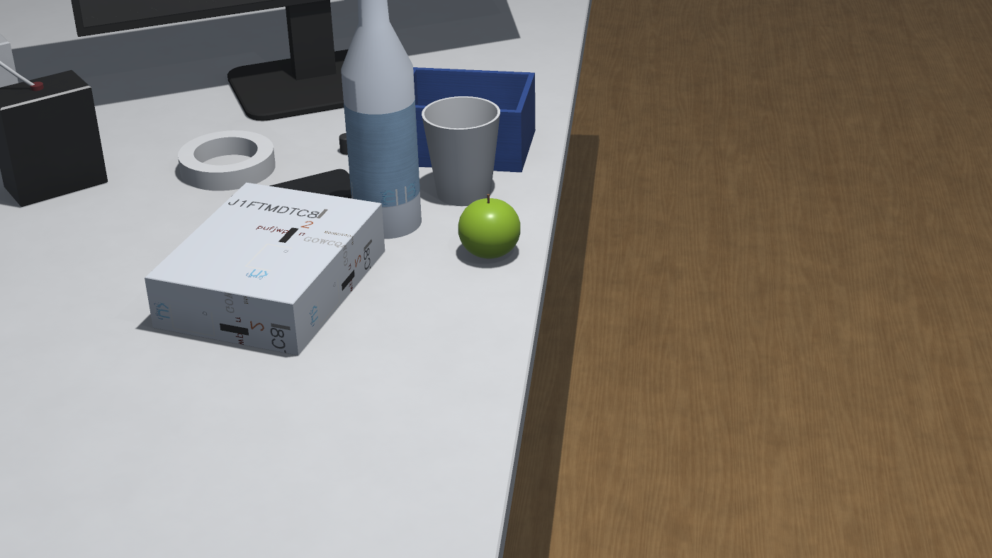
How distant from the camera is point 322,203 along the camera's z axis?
1.582m

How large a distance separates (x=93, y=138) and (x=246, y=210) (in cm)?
27.4

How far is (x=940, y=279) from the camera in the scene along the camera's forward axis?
127.23 inches

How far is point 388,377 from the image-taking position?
55.38 inches

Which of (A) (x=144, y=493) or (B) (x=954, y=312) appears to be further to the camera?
(B) (x=954, y=312)

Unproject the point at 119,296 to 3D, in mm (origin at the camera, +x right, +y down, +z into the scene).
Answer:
(-391, 18, 1544)

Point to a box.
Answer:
(266, 268)

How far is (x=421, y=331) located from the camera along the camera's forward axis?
4.834 feet

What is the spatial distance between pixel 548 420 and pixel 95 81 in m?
1.161

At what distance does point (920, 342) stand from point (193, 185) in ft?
5.838

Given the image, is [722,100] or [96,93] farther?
[722,100]

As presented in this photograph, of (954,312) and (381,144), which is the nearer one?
(381,144)

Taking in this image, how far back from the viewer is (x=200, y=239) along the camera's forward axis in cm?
152.1

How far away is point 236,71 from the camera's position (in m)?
2.017

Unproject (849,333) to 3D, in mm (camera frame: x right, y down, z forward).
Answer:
(726, 113, 3057)

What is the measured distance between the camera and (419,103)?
186.2cm

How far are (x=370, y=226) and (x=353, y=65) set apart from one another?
0.169 meters

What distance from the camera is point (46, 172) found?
1.714m
